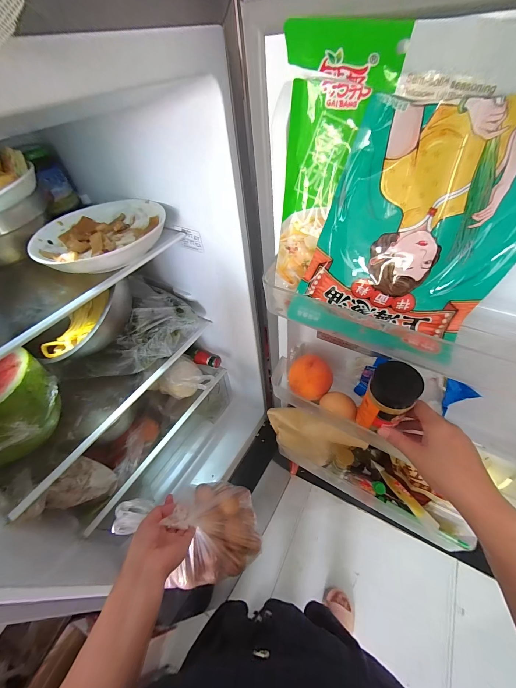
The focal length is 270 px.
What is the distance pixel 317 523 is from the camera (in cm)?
116.0

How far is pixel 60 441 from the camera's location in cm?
43.3

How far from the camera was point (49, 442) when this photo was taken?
42.9cm

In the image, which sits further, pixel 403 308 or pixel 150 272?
pixel 150 272

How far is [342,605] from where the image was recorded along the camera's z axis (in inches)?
38.37

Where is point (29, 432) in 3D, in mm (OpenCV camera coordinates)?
(-309, 120, 368)

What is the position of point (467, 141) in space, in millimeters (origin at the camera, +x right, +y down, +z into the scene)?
(146, -141, 189)

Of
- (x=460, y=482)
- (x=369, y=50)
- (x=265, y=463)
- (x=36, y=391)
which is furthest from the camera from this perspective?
(x=265, y=463)

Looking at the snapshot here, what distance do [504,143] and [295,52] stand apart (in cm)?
16.4

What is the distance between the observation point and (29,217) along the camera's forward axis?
0.385 meters

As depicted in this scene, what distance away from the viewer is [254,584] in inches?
40.90

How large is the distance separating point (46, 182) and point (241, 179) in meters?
0.357

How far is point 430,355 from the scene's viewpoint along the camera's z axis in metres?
0.263

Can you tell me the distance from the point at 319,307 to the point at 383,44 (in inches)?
7.93

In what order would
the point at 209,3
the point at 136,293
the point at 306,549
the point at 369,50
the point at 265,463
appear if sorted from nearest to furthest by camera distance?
the point at 369,50, the point at 209,3, the point at 136,293, the point at 265,463, the point at 306,549

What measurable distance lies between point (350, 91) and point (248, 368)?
0.539 m

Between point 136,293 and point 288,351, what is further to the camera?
point 136,293

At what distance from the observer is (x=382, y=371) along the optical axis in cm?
32.8

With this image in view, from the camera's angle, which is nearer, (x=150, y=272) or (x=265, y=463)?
(x=150, y=272)

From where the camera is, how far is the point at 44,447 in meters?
0.425

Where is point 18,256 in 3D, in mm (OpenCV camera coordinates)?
(-355, -129, 403)

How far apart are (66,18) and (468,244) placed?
1.048ft

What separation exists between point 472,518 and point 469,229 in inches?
10.70
